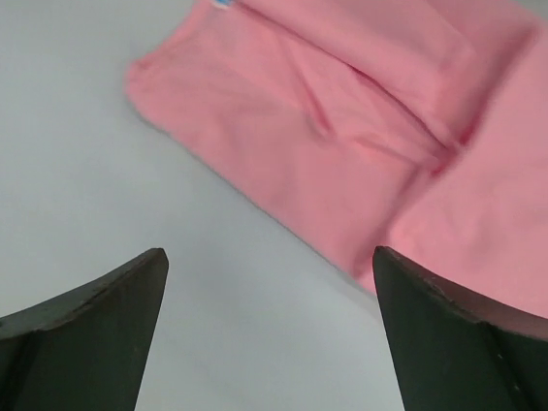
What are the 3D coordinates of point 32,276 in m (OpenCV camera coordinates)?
(-0.231, 0.068, 0.351)

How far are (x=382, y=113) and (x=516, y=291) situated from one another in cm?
16.7

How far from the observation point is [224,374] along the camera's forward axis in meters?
0.32

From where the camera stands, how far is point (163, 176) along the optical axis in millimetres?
326

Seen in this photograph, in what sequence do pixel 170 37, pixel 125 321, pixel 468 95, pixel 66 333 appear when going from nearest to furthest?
1. pixel 66 333
2. pixel 125 321
3. pixel 468 95
4. pixel 170 37

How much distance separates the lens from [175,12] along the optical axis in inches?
12.66

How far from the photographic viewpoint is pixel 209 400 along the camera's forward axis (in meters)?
0.33

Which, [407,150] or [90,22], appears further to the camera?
[90,22]

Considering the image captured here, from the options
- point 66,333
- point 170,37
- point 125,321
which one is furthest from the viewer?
point 170,37

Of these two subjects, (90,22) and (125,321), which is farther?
(90,22)

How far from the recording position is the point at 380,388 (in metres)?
0.30

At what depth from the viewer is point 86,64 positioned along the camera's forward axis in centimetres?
33.6

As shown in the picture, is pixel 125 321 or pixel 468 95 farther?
pixel 468 95

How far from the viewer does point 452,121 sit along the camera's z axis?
0.28 m

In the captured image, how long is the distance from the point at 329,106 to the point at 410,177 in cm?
8.4

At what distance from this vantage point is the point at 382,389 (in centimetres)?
29.8

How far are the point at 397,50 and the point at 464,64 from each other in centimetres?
5.0

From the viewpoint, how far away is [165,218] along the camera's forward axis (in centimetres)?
32.6

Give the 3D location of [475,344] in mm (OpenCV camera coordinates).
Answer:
(41, 28, 74)

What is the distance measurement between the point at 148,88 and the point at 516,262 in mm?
327

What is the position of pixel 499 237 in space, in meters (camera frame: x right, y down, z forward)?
(0.168, 0.024, 0.277)

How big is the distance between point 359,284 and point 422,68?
173mm

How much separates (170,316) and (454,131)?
0.28m
